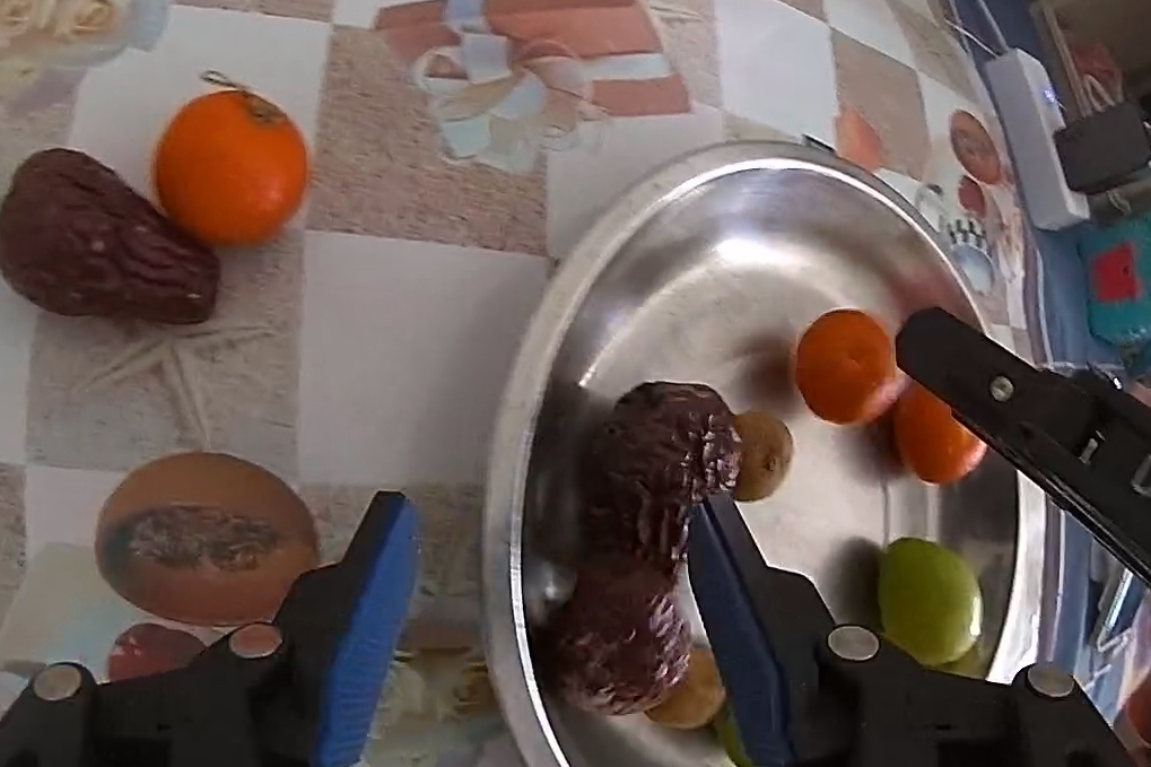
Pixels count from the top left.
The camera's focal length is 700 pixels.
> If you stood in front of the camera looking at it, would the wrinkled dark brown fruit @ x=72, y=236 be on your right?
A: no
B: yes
B
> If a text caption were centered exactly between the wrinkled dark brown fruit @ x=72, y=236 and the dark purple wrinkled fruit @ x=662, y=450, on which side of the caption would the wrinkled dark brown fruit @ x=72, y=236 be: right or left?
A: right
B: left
B
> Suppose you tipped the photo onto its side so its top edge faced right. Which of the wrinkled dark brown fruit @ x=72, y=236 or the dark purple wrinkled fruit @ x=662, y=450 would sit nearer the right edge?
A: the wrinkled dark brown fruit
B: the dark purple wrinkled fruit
A
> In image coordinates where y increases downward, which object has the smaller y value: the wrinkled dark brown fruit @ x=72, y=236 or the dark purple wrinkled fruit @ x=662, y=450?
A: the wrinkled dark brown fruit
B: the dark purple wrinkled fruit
A
